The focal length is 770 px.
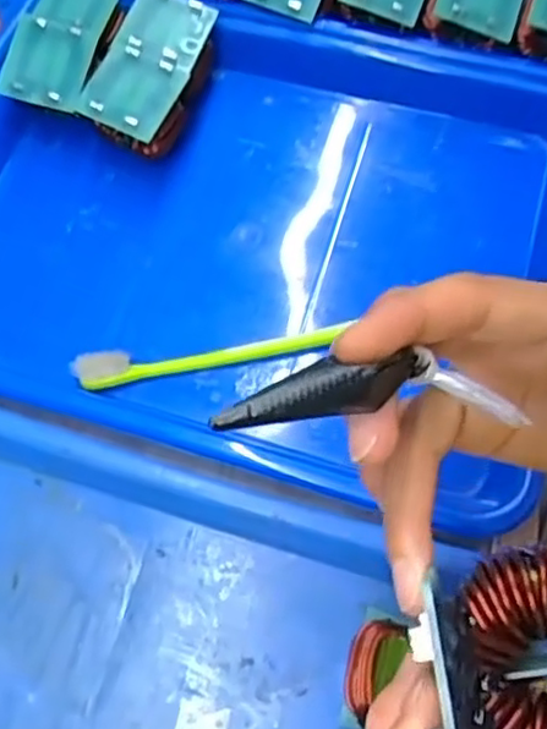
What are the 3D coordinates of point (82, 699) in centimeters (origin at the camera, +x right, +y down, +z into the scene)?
(-8.0, 13.9, 33.3)

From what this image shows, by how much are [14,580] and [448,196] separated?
29.0cm

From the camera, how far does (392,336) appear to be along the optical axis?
17.2cm

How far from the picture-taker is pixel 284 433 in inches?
14.72

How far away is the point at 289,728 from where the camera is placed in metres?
0.327

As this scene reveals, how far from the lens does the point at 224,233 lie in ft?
1.355

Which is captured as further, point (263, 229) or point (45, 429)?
point (263, 229)

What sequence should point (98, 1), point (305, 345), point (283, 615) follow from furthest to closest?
point (98, 1)
point (305, 345)
point (283, 615)

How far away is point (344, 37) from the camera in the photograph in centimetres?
42.5

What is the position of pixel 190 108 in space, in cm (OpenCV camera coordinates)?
(-4.8, -14.8, 43.5)

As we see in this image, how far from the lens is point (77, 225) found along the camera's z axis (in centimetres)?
41.6

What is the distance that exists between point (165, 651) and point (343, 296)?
186mm

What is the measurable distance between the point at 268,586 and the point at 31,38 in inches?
12.07

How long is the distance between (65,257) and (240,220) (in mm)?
95

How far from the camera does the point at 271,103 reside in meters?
0.442

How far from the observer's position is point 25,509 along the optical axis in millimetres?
359

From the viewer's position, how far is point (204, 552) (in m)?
0.350

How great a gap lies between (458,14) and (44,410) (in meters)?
0.297

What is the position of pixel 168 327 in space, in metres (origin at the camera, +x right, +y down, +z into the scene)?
(-0.053, -0.019, 0.391)

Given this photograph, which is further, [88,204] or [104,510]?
[88,204]

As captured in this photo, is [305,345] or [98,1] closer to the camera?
[305,345]

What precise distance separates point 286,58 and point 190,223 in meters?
0.115

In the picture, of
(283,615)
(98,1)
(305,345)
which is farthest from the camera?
(98,1)
